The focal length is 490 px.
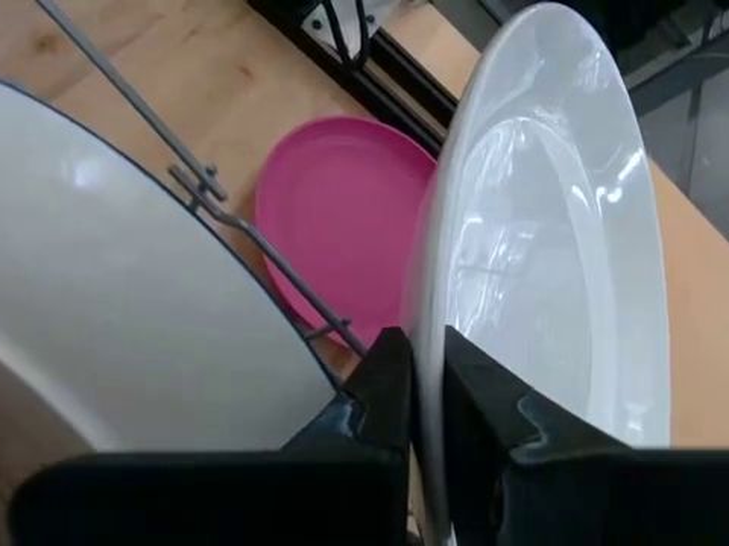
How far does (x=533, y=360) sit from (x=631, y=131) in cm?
10.5

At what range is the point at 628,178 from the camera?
20.7cm

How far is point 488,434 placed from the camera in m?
0.06

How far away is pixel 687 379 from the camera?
0.59 m

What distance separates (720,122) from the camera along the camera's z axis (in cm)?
308.0

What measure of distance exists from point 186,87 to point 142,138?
0.195 ft

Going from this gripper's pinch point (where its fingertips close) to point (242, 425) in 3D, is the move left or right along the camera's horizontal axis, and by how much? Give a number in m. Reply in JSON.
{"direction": "left", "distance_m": 0.033}

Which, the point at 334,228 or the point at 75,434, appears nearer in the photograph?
the point at 75,434

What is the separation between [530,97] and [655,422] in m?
0.14

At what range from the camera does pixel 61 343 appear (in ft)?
0.27

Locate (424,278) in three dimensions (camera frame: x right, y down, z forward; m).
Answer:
(0.012, 0.001, 0.097)

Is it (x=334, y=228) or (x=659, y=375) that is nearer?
(x=659, y=375)

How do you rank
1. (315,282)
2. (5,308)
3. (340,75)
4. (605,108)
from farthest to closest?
(340,75)
(315,282)
(605,108)
(5,308)

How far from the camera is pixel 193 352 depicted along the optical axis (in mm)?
88

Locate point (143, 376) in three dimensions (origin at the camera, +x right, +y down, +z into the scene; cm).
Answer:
(-3.8, 1.8, 8.5)

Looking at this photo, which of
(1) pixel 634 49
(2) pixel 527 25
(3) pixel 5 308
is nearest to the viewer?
(3) pixel 5 308

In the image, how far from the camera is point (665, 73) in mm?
1988

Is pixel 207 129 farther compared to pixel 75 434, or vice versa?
pixel 207 129

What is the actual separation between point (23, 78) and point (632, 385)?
1.293 feet

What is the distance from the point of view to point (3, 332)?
0.08m

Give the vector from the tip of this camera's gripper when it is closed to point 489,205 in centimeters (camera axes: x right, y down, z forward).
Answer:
(3.2, -4.1, 6.0)

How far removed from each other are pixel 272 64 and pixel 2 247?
38.7 centimetres

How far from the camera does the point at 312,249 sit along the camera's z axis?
37.7 centimetres

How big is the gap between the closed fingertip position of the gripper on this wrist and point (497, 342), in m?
0.06

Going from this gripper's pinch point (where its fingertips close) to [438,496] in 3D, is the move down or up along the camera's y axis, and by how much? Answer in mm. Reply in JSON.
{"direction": "down", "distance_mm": 19}

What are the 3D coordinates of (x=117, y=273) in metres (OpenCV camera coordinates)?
(-0.042, 0.000, 0.084)
